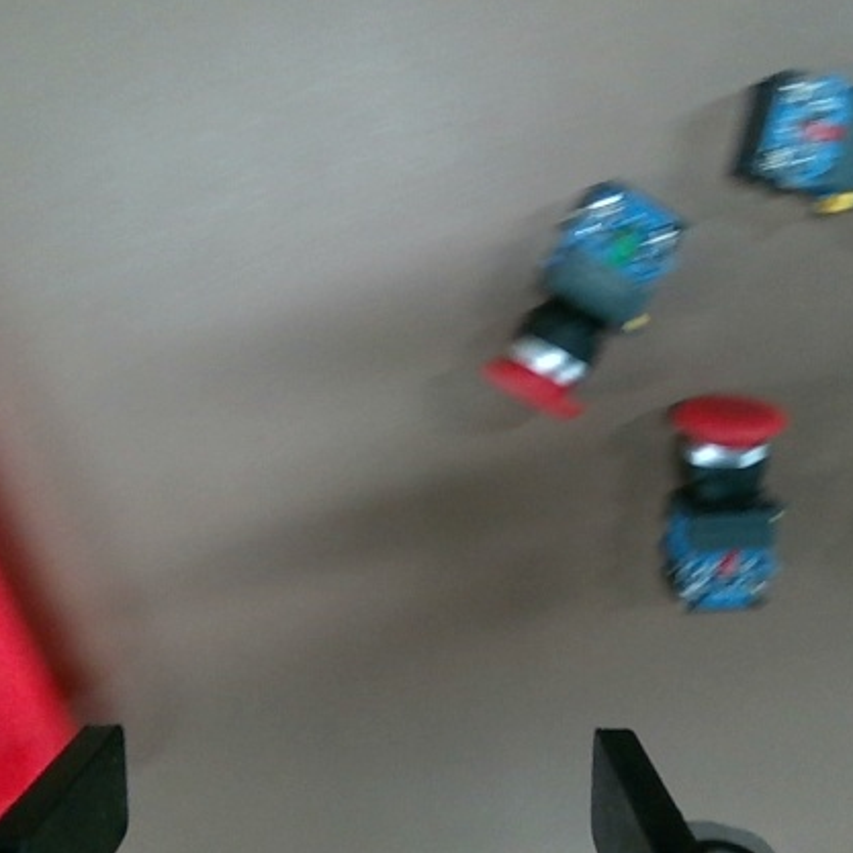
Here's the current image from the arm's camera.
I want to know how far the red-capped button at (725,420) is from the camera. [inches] 11.5 inches
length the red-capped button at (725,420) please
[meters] 0.040 meters
